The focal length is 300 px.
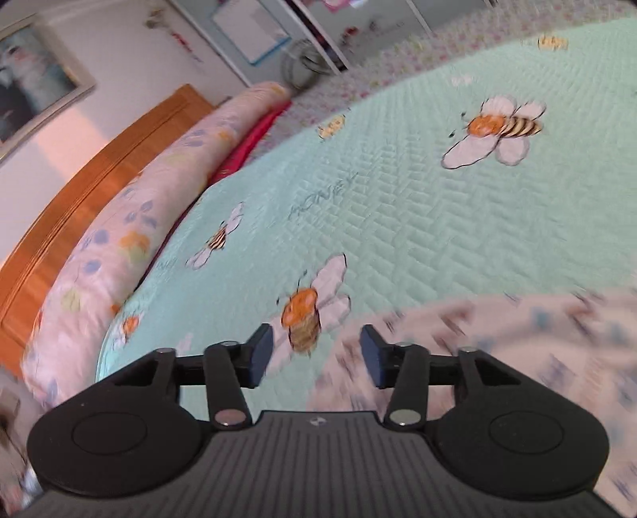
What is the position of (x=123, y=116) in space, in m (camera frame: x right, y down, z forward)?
(-1.128, -0.826, 1.276)

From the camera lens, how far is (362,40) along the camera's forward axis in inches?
68.48

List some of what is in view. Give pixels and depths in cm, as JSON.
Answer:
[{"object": "garment", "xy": [531, 345], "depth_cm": 13.0}, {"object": "wooden headboard", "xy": [80, 175], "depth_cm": 93.8}, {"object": "floral pillow", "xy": [120, 259], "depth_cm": 66.2}, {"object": "red cushion", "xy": [247, 148], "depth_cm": 114.8}]

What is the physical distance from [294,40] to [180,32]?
933 millimetres

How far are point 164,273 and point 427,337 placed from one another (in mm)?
740

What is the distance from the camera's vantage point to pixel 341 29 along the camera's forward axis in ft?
5.585

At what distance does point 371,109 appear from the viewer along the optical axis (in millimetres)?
605

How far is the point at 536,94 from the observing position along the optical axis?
0.289 meters

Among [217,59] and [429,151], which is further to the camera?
[217,59]

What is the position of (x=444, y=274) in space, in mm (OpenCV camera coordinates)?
(104, 12, 235)

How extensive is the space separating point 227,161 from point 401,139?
34.01 inches

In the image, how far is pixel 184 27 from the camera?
1.675 metres

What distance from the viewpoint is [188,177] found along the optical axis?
0.900 meters

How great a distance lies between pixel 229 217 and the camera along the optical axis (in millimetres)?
677

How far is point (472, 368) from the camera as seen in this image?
0.246 feet

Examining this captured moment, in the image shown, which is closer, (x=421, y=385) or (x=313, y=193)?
(x=421, y=385)

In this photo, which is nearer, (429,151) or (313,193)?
(429,151)

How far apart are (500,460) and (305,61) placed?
8.229 ft
